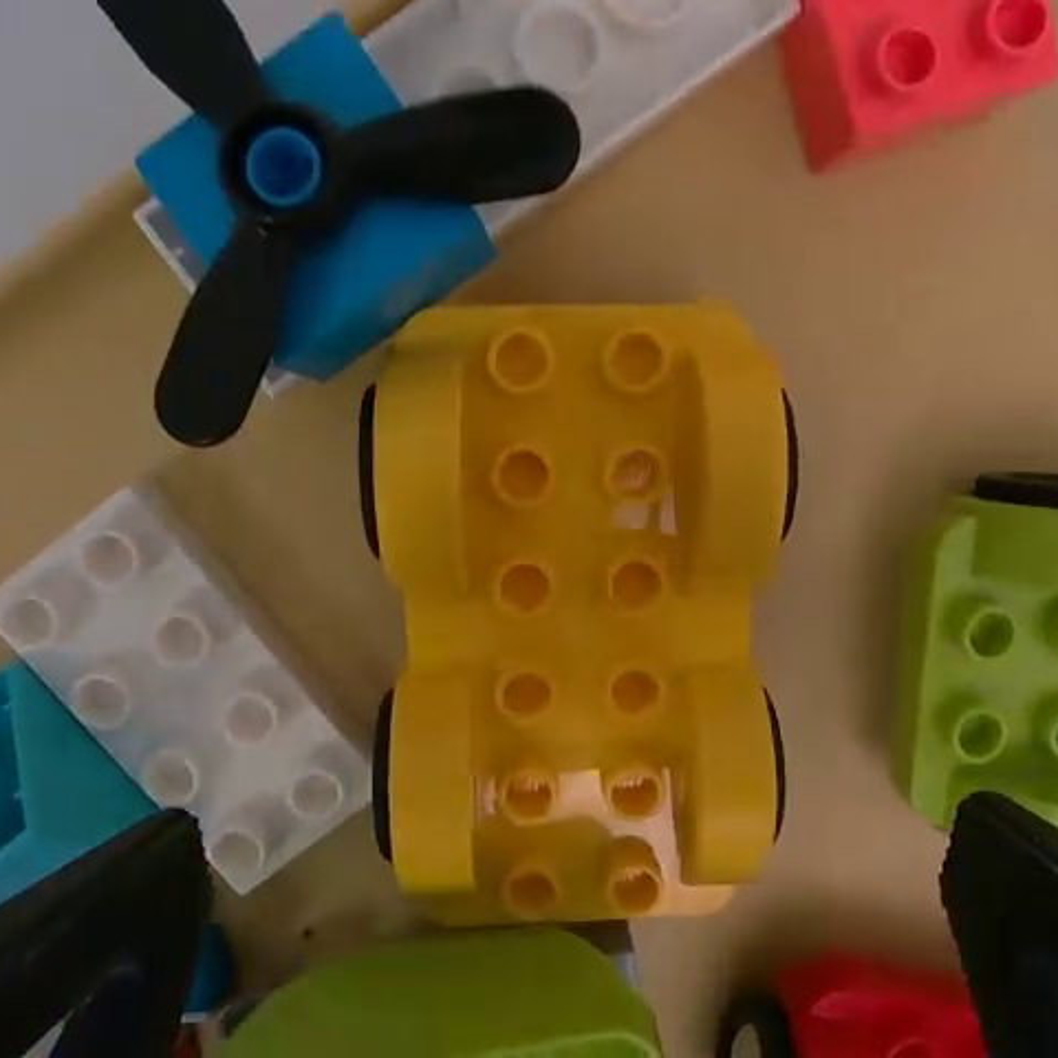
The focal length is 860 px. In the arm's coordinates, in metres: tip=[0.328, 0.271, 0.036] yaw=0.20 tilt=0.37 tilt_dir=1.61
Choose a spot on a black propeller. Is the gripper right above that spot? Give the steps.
Black propeller: at (287, 175)
Going straight down, the gripper lands at: (563, 742)
Error right in the picture ≈ -0.033 m
Error up in the picture ≈ 0.078 m
Picture right, in the arm's axes = (cos(yaw), sin(yaw)) = (cos(0.20), sin(0.20)) = (0.980, 0.199)
Picture up, in the arm's axes = (-sin(yaw), cos(yaw)) = (-0.199, 0.980)
Move = error right · picture right + error up · picture up = -0.033 · (0.980, 0.199) + 0.078 · (-0.199, 0.980) = (-0.048, 0.070) m
Target = tip + move = (0.328, 0.271) + (-0.048, 0.070) = (0.280, 0.341) m
Length of the move = √((-0.048)² + 0.070²) = 0.085 m
Lined up (within 0.02 m)? 0.085 ≥ 0.02, so no
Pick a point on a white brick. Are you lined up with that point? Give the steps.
White brick: at (179, 682)
Going straight down, the gripper lands at: (563, 742)
Error right in the picture ≈ -0.061 m
Error up in the picture ≈ 0.007 m
Picture right, in the arm's axes = (cos(yaw), sin(yaw)) = (cos(0.20), sin(0.20)) = (0.980, 0.199)
Picture up, in the arm's axes = (-sin(yaw), cos(yaw)) = (-0.199, 0.980)
Move = error right · picture right + error up · picture up = -0.061 · (0.980, 0.199) + 0.007 · (-0.199, 0.980) = (-0.061, -0.005) m
Target = tip + move = (0.328, 0.271) + (-0.061, -0.005) = (0.267, 0.266) m
Length of the move = √((-0.061)² + (-0.005)²) = 0.061 m
Lined up (within 0.02 m)? 0.061 ≥ 0.02, so no
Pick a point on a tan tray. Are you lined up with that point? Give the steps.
Tan tray: at (873, 287)
Going straight down, the gripper lands at: (563, 742)
Error right in the picture ≈ 0.056 m
Error up in the picture ≈ 0.072 m
Picture right, in the arm's axes = (cos(yaw), sin(yaw)) = (cos(0.20), sin(0.20)) = (0.980, 0.199)
Picture up, in the arm's axes = (-sin(yaw), cos(yaw)) = (-0.199, 0.980)
Move = error right · picture right + error up · picture up = 0.056 · (0.980, 0.199) + 0.072 · (-0.199, 0.980) = (0.041, 0.082) m
Target = tip + move = (0.328, 0.271) + (0.041, 0.082) = (0.369, 0.353) m
Length of the move = √(0.041² + 0.082²) = 0.092 m
Lined up (within 0.02 m)? 0.092 ≥ 0.02, so no
